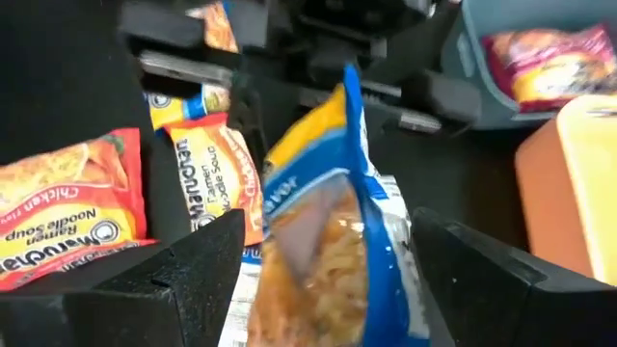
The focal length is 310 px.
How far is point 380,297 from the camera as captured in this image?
0.086m

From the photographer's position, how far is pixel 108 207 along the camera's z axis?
265mm

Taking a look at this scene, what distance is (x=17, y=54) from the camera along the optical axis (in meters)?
0.338

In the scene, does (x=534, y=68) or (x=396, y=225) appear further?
(x=534, y=68)

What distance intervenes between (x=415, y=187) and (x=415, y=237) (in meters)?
0.242

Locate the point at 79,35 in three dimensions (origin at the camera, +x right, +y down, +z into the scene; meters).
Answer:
(-0.256, -0.154, 0.351)

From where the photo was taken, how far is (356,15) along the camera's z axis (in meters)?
0.139

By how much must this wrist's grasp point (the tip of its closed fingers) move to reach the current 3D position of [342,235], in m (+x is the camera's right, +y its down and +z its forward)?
(0.001, 0.001, -0.014)

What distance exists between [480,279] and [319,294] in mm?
46

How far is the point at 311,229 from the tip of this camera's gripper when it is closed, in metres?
0.010

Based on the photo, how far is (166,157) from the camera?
1.047ft

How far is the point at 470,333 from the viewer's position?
77mm

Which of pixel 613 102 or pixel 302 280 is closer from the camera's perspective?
pixel 302 280

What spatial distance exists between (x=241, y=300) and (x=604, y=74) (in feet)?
1.401

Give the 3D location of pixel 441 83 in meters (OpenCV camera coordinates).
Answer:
(0.072, -0.047, 0.166)

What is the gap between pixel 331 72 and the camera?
150 millimetres

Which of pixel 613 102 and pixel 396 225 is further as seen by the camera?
pixel 613 102

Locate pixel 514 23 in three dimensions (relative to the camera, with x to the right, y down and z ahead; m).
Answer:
(0.247, -0.175, 0.369)

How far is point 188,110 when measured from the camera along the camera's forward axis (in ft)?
0.992

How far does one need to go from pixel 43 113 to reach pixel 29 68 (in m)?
0.058

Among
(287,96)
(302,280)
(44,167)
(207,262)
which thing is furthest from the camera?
(44,167)

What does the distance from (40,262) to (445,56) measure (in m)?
0.442

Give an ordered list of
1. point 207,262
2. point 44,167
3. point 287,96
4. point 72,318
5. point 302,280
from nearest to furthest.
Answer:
point 72,318 < point 207,262 < point 302,280 < point 287,96 < point 44,167

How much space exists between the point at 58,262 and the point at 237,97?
237mm

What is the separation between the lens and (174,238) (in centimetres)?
29.7

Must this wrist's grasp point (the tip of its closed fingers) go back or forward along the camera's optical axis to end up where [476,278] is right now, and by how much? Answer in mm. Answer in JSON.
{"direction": "back", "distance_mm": 36}

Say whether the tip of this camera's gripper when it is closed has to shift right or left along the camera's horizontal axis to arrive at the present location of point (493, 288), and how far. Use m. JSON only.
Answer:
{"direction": "right", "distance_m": 0.030}
